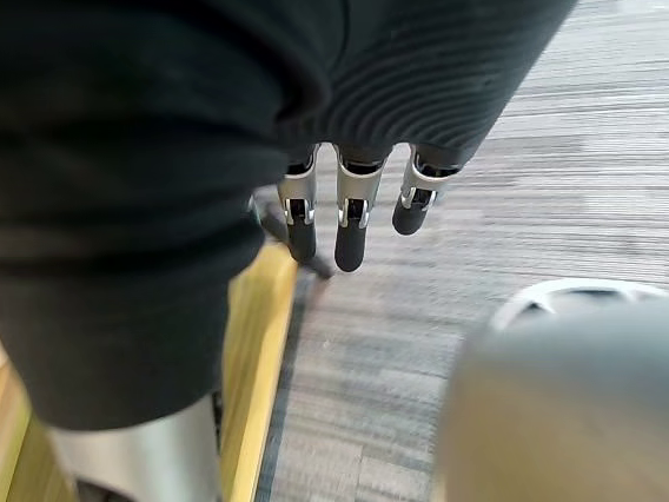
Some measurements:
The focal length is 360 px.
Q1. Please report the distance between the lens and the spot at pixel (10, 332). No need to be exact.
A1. Estimated at 4 cm.

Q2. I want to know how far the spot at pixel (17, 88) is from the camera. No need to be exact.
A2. Looks like 3 cm.

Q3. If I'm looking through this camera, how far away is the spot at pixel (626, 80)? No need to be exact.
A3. 59 cm from the camera.

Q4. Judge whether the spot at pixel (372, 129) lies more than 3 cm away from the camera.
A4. Yes.

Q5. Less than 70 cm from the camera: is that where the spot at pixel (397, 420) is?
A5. Yes.

